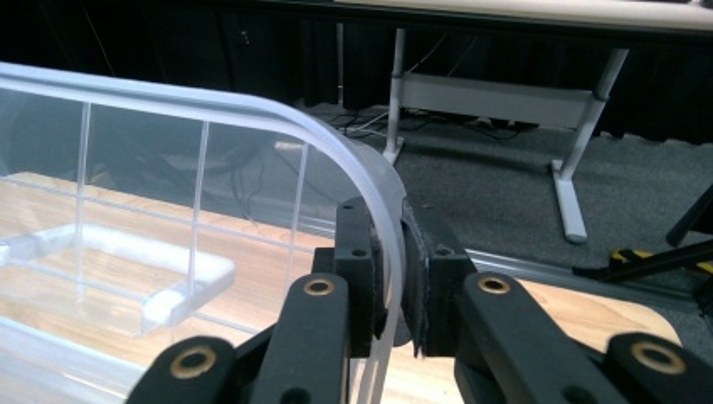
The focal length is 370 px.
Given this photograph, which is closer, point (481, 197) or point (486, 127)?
point (481, 197)

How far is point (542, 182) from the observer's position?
1561mm

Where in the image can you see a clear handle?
(130, 249)

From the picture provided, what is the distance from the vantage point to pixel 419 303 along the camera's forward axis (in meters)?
0.080

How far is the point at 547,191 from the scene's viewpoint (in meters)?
1.516

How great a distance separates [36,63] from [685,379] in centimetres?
164.8

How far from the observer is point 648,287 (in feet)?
3.704

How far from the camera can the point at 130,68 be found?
1.307 m

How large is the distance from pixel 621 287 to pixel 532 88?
0.767 m

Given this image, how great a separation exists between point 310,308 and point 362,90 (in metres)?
2.021

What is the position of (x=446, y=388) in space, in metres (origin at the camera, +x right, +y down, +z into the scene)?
(0.072, 0.145, 0.286)

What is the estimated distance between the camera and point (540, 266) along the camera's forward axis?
1.216 meters

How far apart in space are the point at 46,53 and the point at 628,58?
7.343 feet

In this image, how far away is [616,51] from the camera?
121.6cm

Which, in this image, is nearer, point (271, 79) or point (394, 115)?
point (394, 115)

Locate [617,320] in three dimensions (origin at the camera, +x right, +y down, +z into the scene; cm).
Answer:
(24.2, 10.8, 33.2)

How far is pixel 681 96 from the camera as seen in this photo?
5.436 feet

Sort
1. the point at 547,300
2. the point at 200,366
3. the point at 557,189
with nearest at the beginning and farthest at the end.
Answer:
1. the point at 200,366
2. the point at 547,300
3. the point at 557,189
